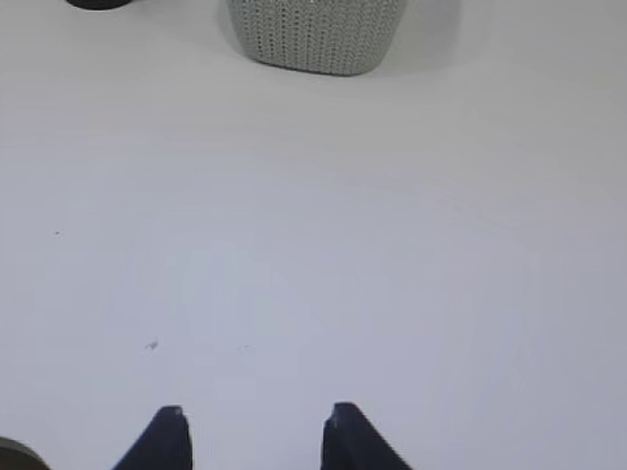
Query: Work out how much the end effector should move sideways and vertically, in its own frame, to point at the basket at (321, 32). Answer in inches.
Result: 2.4 in right, 1.9 in up
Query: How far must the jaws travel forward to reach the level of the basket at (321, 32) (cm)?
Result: ~43.5 cm
